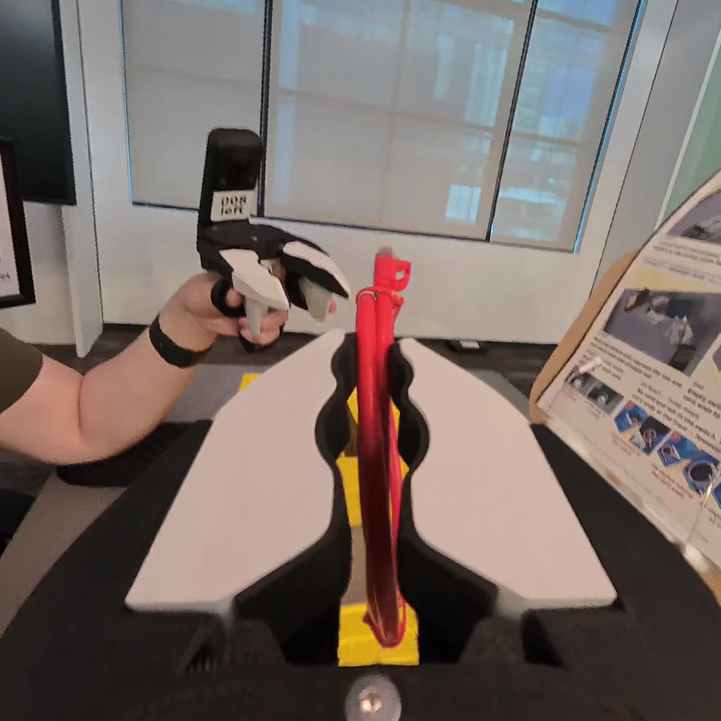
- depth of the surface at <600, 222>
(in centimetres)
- around 343.7 cm
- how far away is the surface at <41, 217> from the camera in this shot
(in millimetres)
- around 2476 mm
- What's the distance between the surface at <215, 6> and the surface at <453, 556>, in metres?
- around 3.232 m
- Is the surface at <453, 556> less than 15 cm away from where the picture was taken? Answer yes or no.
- yes
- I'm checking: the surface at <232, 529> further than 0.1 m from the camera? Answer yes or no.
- no
